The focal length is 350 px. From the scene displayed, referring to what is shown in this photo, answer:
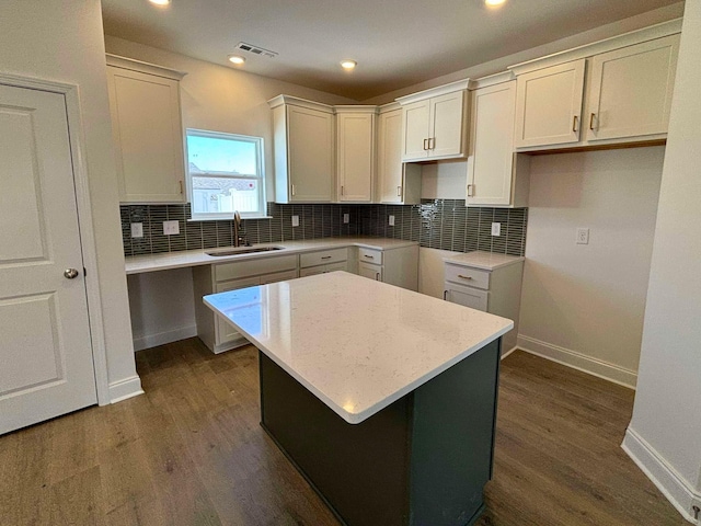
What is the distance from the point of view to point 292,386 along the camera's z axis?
5.77 ft

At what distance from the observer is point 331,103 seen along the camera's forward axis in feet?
14.0

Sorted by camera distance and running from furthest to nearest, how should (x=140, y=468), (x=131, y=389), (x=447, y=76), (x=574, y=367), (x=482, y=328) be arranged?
(x=447, y=76) → (x=574, y=367) → (x=131, y=389) → (x=140, y=468) → (x=482, y=328)

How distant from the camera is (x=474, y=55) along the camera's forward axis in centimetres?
308

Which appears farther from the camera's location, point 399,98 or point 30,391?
point 399,98

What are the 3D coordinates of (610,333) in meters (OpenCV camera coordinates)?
(2.04, 0.56, 2.73)

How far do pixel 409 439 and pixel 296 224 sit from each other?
328 cm

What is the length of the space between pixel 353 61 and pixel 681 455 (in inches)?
140

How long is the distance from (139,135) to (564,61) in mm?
3187

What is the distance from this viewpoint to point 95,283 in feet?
7.29

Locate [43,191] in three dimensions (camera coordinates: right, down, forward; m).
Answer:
(-1.77, -0.41, 2.00)

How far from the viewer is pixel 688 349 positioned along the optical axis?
63.2 inches

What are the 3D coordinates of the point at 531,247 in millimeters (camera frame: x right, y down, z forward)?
(1624, -142, 3115)

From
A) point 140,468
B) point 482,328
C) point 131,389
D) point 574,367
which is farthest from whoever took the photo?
point 574,367

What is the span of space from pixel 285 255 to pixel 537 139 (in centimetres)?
235

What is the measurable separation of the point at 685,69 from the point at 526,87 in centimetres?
117

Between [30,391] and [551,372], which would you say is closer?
[30,391]

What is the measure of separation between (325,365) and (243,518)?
99 centimetres

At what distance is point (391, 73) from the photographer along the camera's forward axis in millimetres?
3559

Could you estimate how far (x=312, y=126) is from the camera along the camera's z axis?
12.3 feet

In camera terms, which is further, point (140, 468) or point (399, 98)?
point (399, 98)

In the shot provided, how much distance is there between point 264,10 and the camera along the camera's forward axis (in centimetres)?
233

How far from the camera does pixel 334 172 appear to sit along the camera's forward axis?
399 cm
